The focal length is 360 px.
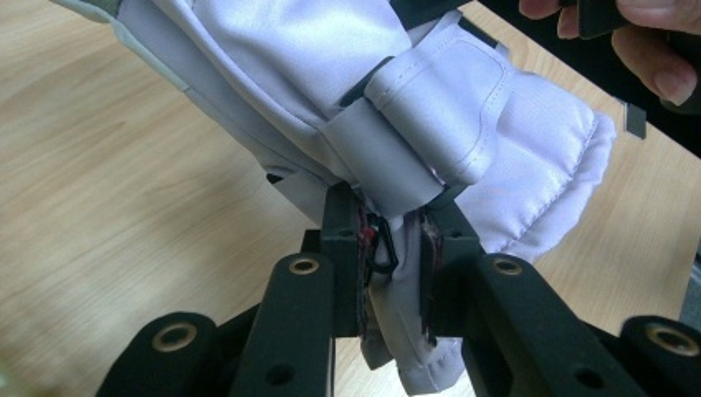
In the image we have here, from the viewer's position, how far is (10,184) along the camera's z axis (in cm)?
22.2

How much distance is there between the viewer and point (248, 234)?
0.787 feet

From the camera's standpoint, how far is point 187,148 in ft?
0.850

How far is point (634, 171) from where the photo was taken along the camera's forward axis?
0.345m

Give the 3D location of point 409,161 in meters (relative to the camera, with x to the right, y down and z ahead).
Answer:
(0.013, -0.009, 0.082)

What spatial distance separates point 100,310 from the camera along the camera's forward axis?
202mm

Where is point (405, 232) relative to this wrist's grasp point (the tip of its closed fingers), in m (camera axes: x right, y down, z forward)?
(0.004, 0.001, -0.022)

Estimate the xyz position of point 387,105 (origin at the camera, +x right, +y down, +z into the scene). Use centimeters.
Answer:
(0.8, -2.0, 7.8)

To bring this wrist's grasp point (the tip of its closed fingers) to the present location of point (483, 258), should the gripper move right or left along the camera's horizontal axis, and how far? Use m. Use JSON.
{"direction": "right", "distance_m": 0.018}

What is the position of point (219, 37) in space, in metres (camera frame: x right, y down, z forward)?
(-0.029, -0.036, 0.079)

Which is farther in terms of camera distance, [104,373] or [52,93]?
[52,93]

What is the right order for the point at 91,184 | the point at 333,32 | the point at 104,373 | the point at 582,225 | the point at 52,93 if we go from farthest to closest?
the point at 582,225 > the point at 52,93 > the point at 91,184 > the point at 104,373 > the point at 333,32

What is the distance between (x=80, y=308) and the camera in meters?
0.200

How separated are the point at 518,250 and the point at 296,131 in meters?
0.068

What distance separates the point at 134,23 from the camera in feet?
0.299

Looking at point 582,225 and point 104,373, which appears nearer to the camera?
point 104,373

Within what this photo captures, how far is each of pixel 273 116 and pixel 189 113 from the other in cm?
21.9

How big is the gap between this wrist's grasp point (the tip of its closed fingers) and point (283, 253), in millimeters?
140

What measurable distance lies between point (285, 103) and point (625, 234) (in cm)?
34.0

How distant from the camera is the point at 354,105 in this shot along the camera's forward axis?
0.080 meters

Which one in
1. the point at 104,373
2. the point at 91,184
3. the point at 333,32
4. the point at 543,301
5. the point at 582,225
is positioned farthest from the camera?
the point at 582,225

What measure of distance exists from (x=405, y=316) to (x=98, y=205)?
225 mm

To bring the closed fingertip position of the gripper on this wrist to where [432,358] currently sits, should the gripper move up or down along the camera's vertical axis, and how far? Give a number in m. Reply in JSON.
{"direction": "down", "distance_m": 0.034}

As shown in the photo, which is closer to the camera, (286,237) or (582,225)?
(286,237)

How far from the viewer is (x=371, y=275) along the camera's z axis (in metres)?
0.092

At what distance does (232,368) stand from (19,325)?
0.206 m

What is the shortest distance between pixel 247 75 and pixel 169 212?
0.601 ft
